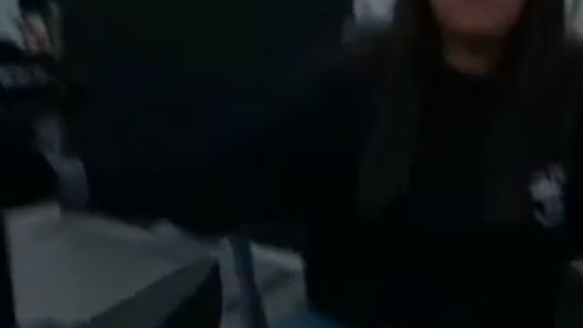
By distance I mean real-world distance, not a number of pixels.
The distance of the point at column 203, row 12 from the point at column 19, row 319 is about 1.95 metres.
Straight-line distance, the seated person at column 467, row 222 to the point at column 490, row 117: 0.12 metres.
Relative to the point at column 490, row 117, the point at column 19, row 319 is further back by 0.23 metres.
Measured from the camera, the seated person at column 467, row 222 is 0.67 metres away.
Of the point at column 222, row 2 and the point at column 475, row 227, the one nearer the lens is the point at column 475, row 227.
